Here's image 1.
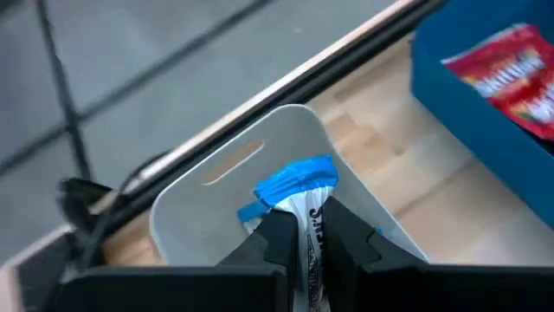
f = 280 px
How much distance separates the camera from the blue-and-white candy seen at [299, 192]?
9.2 centimetres
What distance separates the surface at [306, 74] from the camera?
27.6 centimetres
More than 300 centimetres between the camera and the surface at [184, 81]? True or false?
False
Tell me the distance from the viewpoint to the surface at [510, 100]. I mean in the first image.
22.6 centimetres
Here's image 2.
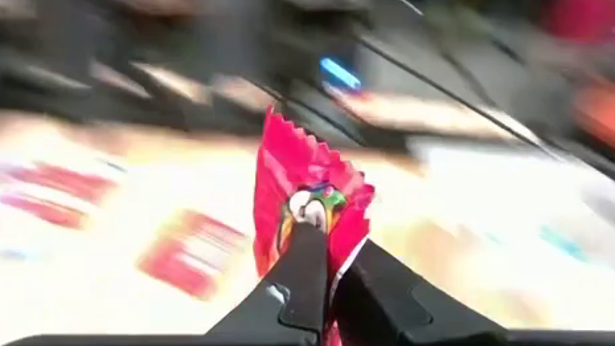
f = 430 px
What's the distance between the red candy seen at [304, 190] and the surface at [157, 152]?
44.6 centimetres
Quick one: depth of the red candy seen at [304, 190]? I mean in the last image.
11.2 centimetres
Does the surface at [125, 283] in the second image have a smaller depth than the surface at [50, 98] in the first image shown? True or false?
True
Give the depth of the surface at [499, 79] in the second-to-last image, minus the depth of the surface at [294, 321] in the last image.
17.5 centimetres
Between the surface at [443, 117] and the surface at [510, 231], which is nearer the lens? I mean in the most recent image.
The surface at [510, 231]
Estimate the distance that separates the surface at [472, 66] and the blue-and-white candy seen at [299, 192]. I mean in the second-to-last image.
24.6 centimetres
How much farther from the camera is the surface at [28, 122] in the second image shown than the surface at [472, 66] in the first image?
28.6 centimetres
